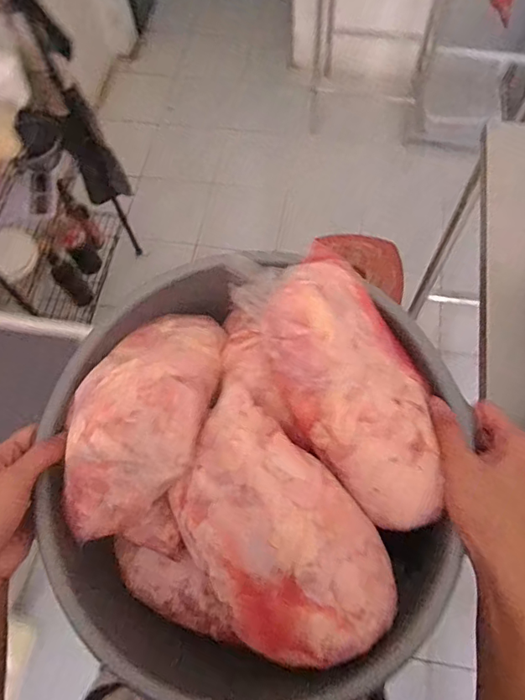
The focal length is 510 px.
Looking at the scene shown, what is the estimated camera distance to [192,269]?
0.505 m

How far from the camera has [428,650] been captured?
0.800 m

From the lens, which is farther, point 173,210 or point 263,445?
point 173,210

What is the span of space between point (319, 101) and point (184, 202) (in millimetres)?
676

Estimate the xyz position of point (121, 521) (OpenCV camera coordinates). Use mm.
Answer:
(-114, 138, 409)

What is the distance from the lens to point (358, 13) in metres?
1.938

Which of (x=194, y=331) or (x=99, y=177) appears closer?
(x=194, y=331)

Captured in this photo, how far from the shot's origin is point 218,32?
227.4 centimetres

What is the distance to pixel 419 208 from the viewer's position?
1.883 m

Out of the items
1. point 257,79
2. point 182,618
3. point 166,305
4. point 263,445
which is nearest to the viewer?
point 263,445

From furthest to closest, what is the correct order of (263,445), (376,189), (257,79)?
(257,79), (376,189), (263,445)

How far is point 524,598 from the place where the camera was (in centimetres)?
35.3

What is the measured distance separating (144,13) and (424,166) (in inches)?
57.17

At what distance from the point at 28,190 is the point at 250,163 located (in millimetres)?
957

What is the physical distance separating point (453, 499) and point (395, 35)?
7.161ft

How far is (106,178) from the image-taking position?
1559 mm

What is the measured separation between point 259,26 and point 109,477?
239.1 centimetres

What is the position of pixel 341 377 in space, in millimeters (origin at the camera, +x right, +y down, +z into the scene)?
(57, 20, 367)

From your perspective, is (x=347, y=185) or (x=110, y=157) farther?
(x=347, y=185)

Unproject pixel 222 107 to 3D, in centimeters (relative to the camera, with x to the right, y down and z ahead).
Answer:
(-16.9, -102.9, 215.3)

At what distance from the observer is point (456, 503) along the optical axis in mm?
383

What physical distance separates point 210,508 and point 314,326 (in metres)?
0.157

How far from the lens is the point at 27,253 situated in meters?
1.227
